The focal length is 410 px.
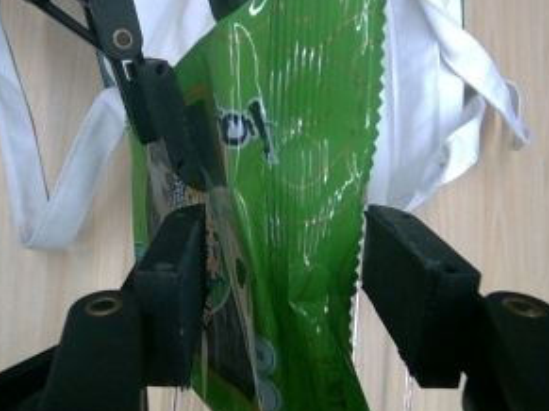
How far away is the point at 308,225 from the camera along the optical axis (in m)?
0.082

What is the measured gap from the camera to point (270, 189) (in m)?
0.082

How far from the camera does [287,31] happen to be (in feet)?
0.265

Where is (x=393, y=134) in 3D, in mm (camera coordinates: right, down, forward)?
(82, -49, 289)

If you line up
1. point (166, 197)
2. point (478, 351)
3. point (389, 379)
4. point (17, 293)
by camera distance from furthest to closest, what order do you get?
point (389, 379) → point (17, 293) → point (166, 197) → point (478, 351)

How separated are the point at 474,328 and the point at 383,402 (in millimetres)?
320

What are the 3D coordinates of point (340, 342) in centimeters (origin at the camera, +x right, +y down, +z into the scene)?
(1.3, 2.8, 8.5)

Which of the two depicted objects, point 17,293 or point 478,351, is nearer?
point 478,351

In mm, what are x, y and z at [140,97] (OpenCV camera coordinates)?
(-38, -31, 114)

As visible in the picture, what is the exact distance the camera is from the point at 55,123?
0.291m

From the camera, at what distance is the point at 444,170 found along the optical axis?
241 millimetres

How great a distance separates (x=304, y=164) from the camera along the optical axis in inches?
3.23

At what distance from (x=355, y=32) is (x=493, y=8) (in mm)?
407

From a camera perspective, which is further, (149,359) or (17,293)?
(17,293)

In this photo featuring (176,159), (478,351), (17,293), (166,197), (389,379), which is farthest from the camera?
(389,379)

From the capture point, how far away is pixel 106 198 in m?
0.299

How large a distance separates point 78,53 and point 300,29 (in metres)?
0.277

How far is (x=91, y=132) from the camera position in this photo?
0.227 meters

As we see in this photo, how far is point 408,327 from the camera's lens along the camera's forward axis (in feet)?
0.259

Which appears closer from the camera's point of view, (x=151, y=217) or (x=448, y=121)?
(x=151, y=217)

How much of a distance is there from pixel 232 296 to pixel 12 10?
305 mm

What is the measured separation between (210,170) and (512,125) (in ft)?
0.932
